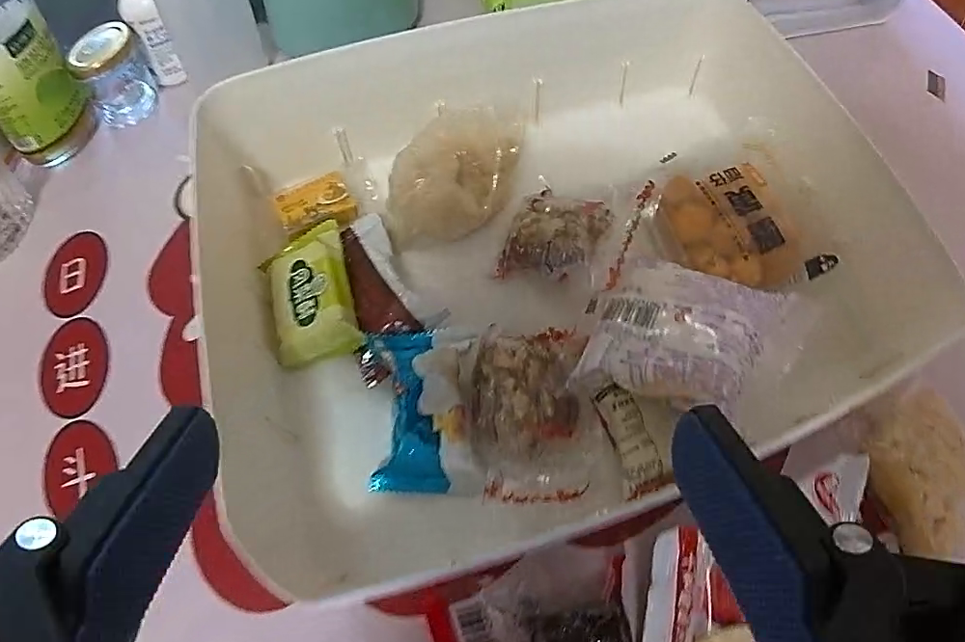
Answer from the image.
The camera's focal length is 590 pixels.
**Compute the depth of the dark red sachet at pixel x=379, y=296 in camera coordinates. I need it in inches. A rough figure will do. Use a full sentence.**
The camera is separated from the dark red sachet at pixel x=379, y=296 by 11 in.

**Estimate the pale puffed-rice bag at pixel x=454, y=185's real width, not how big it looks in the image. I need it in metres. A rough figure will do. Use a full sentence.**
Width-wise, the pale puffed-rice bag at pixel x=454, y=185 comes in at 0.06 m.

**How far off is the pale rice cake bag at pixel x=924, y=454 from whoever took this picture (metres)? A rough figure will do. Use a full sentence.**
The pale rice cake bag at pixel x=924, y=454 is at a depth of 0.20 m.

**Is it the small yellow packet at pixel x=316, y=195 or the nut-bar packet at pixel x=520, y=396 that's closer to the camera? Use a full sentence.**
Of the small yellow packet at pixel x=316, y=195 and the nut-bar packet at pixel x=520, y=396, nearest the camera position is the nut-bar packet.

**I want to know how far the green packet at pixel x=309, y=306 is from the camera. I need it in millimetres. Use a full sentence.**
Along the camera's viewing axis, the green packet at pixel x=309, y=306 is 277 mm out.

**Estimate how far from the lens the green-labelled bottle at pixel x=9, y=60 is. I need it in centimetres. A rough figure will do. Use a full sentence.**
From where the picture was taken, the green-labelled bottle at pixel x=9, y=60 is about 30 cm away.

